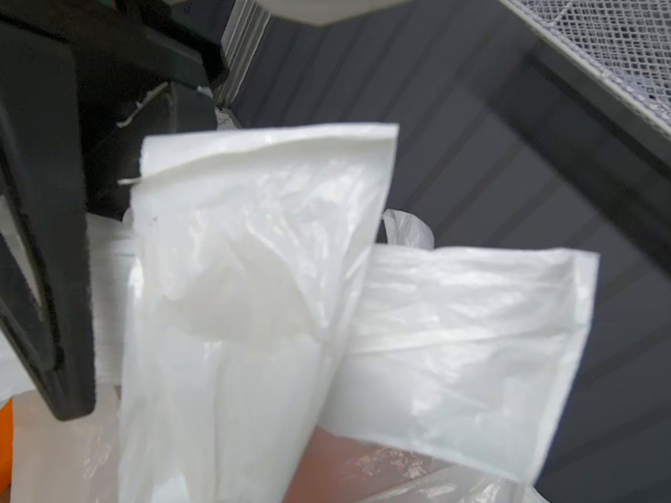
Operator: When you look at this picture and think about how far things are from the camera, which would you say is nearer, the spot at pixel (57,405) or the spot at pixel (148,58)?
Robot: spot at pixel (57,405)
Operator: How long would a straight line from the spot at pixel (148,58) to the spot at pixel (426,320) be, in centimeters? Digits only.
Robot: 9.3
Operator: The spot at pixel (47,257) to the spot at pixel (57,405), how far, in centimeters? Digits only.
Robot: 3.1
Operator: Range to the spot at pixel (413,255), in centimeters? Digits only.
Robot: 9.3
Operator: What's the camera's distance to the spot at pixel (21,283), in centimeters? Digits only.
Robot: 9.2
Operator: How far does the camera sit from the spot at pixel (426,320), in centimeters? Digits only.
Robot: 9.1
Operator: What's the as-the-crow-flies distance from the spot at pixel (413,255) to the spot at pixel (21,283), in centimeters? Digits only.
Robot: 9.0
Operator: Can you tell how far the spot at pixel (8,325) is from the camera, in centimeters? Digits only.
Robot: 8.7
